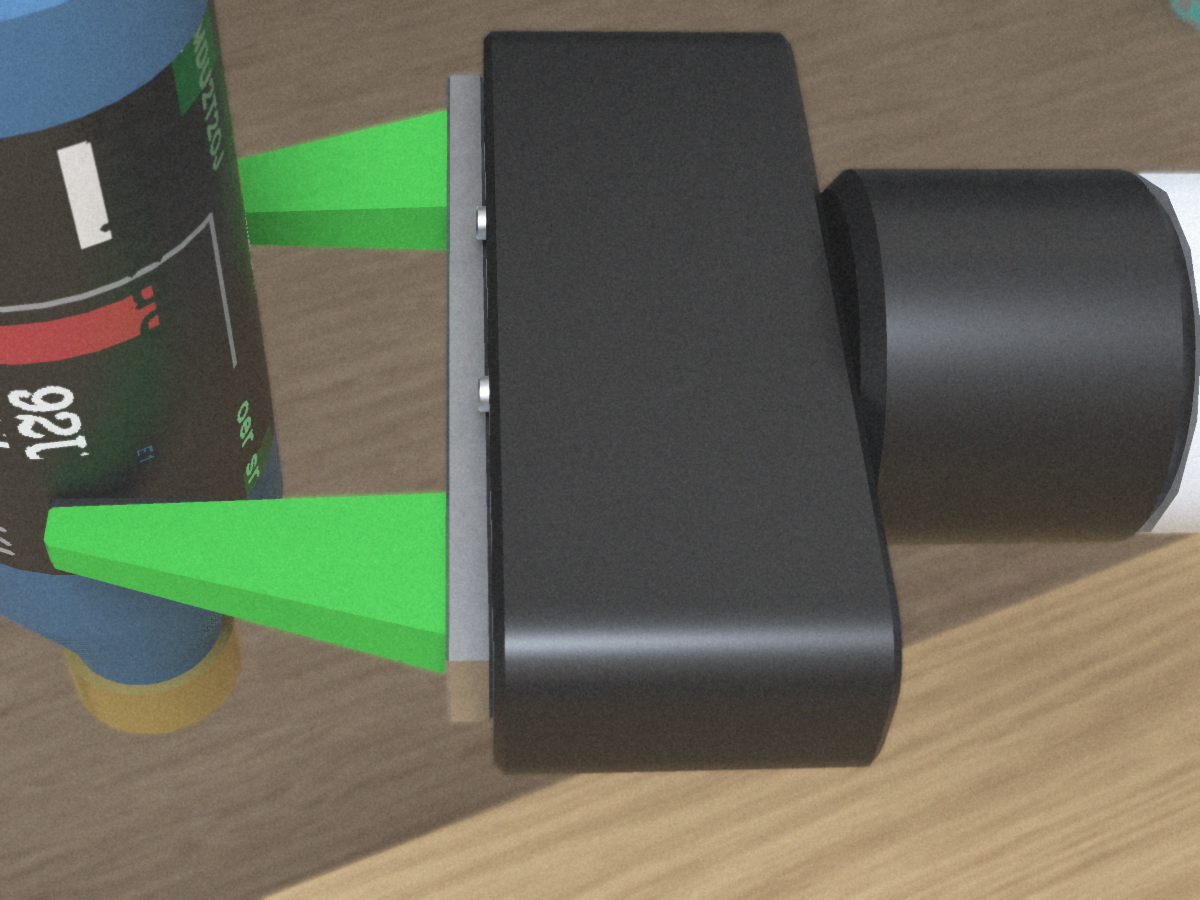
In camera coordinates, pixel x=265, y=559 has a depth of 9.4 inches.
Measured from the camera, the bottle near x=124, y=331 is 8.9 inches away.
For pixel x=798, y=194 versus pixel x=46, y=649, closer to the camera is pixel x=798, y=194.
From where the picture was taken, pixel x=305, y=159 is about 11.3 inches away.
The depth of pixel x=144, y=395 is 9.3 inches.
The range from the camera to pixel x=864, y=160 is 80.3 inches.
